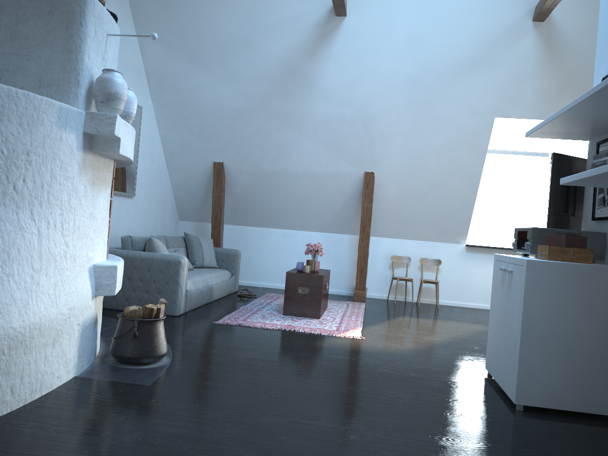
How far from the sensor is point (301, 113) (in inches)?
277

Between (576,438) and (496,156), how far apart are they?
1189 cm

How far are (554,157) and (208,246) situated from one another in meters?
4.67

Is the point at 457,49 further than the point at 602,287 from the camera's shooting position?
Yes

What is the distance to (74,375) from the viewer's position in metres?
3.15

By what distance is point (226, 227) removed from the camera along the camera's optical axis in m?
8.54

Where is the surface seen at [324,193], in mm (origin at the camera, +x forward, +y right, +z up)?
(7830, 305, 508)

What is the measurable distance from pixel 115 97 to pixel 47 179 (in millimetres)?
674

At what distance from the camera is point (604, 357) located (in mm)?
3132

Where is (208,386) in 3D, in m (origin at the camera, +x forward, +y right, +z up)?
(3.16, -0.57, -0.95)

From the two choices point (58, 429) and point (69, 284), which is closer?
point (58, 429)

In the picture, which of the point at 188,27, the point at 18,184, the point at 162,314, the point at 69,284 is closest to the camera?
the point at 18,184

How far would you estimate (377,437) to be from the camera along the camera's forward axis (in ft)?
8.51

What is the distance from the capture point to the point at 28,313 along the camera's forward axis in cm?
264

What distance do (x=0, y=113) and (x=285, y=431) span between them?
2122 millimetres

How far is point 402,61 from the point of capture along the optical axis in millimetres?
6364

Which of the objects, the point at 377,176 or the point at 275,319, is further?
the point at 377,176

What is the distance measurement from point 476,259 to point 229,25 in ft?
16.0

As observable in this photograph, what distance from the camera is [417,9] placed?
19.5ft

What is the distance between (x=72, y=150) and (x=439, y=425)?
102 inches

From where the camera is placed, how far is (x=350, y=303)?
7.25 m

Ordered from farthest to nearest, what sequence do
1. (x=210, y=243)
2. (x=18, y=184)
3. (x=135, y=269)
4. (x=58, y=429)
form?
(x=210, y=243) → (x=135, y=269) → (x=18, y=184) → (x=58, y=429)

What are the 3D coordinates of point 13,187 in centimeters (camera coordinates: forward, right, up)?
(272, -150, 21)
